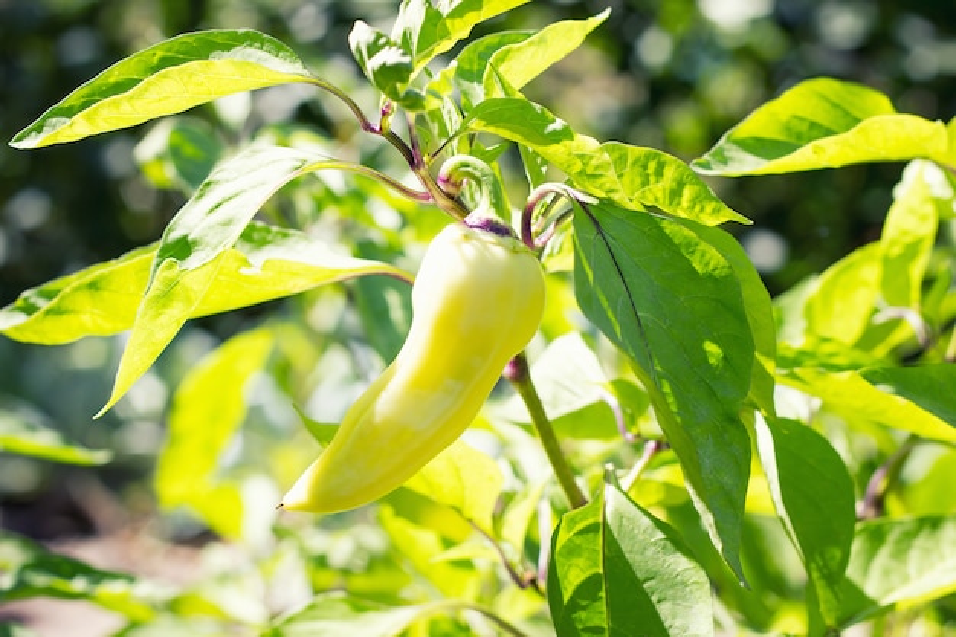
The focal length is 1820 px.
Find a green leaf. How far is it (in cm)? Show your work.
Location: (678, 345)
Edges: (626, 211), (739, 575)
Size in pixels = √((739 - 626)² + (575 - 211)²) = 381 px
Physical size ≈ 11.3 cm
Depth = focal length × physical size / size in pixels = 1820 × 11.3 / 381 = 54.0 cm
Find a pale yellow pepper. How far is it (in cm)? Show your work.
Location: (432, 367)
Edges: (332, 510), (518, 242)
Size in pixels = √((518 - 332)² + (510 - 242)²) = 326 px
Physical size ≈ 9.7 cm
Depth = focal length × physical size / size in pixels = 1820 × 9.7 / 326 = 54.2 cm
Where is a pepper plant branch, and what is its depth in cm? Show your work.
Location: (544, 430)
Edges: (513, 358), (579, 506)
Size in pixels = √((579 - 513)² + (506 - 358)²) = 162 px
Physical size ≈ 5.4 cm
Depth = focal length × physical size / size in pixels = 1820 × 5.4 / 162 = 60.7 cm
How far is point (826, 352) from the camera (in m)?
0.66
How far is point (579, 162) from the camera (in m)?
0.54
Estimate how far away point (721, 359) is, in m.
0.54
